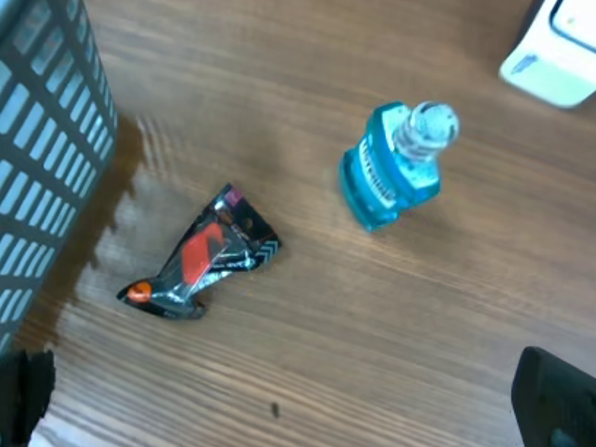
Q1. Checking alignment with the crumpled black-and-red packet: does the arm go left or right?
A1. left

Q2. How far is the blue bottle beyond where the jaws currently end, along the gripper axis in centimeters? Number only.
A2. 24.6

Q3. Which side would I find the blue bottle on relative to my fingers, left or right?
A3. right

Q4. How far must the jaws travel forward to reach the level of the crumpled black-and-red packet in centimeters? Number only.
A4. 28.0

